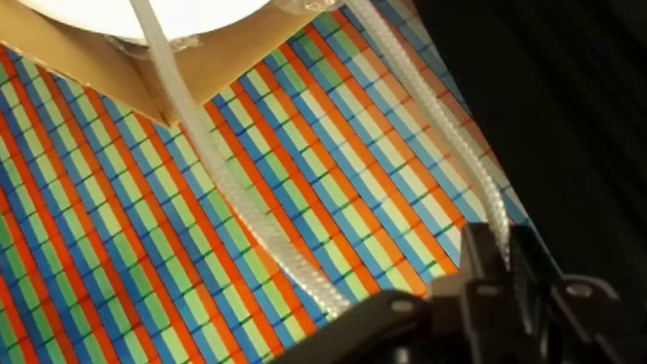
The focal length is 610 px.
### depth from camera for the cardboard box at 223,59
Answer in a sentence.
The cardboard box at 223,59 lies at roughly 52.7 centimetres from the camera.

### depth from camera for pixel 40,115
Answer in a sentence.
Pixel 40,115 lies at roughly 82.6 centimetres from the camera.

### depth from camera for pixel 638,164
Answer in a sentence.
Pixel 638,164 lies at roughly 50.6 centimetres from the camera.

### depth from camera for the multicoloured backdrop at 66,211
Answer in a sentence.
The multicoloured backdrop at 66,211 lies at roughly 76.6 centimetres from the camera.

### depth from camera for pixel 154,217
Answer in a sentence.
Pixel 154,217 lies at roughly 73.4 centimetres from the camera.

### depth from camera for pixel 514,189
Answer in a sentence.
Pixel 514,189 lies at roughly 58.1 centimetres from the camera.

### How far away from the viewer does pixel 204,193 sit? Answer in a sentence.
Looking through the camera, pixel 204,193 is about 72.9 centimetres away.

